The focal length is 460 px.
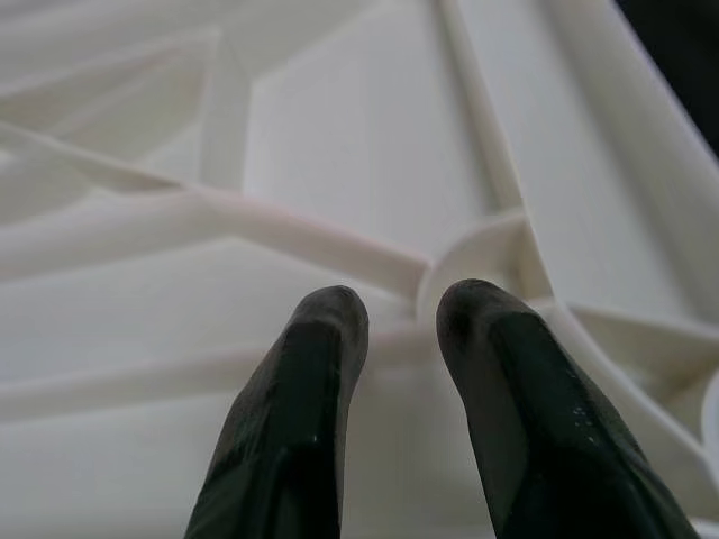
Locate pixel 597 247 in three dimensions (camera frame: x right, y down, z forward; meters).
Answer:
(0.065, -0.006, 0.128)

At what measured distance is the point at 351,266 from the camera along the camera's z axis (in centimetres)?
14.3

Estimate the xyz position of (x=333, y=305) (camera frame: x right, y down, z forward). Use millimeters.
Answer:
(-6, 7, 83)

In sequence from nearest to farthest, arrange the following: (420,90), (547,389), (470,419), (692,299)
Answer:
(547,389)
(470,419)
(692,299)
(420,90)

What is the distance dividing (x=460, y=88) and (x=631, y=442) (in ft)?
0.481

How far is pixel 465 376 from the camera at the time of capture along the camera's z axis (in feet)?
0.278

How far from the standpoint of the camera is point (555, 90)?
6.41 inches

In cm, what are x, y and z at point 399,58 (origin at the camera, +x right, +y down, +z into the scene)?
(1.5, -8.7, 19.2)

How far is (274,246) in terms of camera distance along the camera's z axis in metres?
0.156

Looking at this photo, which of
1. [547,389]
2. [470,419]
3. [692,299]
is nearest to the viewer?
[547,389]

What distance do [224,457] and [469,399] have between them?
44mm

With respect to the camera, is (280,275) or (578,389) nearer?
(578,389)

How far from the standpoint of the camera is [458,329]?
0.286 feet

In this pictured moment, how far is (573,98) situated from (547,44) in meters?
0.032

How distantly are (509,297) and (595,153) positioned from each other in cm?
8.7

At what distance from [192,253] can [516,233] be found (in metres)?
0.109

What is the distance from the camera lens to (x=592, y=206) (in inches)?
5.35

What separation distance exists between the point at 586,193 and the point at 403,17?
0.122 meters

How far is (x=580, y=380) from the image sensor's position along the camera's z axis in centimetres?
6.4

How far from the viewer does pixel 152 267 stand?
0.530 feet

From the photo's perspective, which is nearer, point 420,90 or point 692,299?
point 692,299

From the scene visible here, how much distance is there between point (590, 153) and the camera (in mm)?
146

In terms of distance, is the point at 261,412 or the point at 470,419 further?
the point at 470,419
